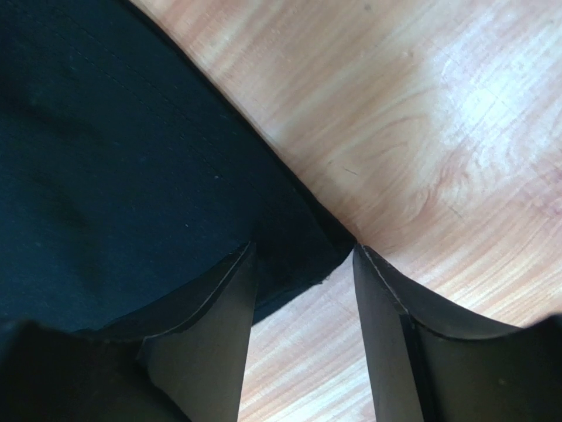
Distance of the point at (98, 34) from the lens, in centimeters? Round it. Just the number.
13
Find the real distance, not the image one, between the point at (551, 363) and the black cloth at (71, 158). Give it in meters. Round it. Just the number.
0.17
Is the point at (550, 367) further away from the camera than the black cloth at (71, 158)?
no
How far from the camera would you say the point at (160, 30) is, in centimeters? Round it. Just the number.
13
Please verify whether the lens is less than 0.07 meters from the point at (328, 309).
no
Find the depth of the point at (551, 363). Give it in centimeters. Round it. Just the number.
3
